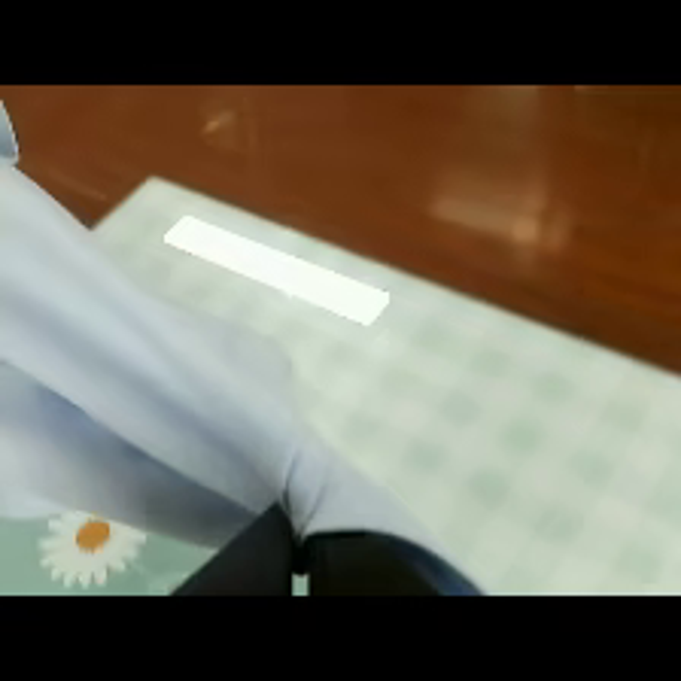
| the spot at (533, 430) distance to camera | 0.747 m |
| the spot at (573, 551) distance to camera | 0.671 m |
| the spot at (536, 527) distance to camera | 0.689 m |
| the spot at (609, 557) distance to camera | 0.663 m |
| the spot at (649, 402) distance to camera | 0.745 m |
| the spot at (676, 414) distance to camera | 0.733 m |
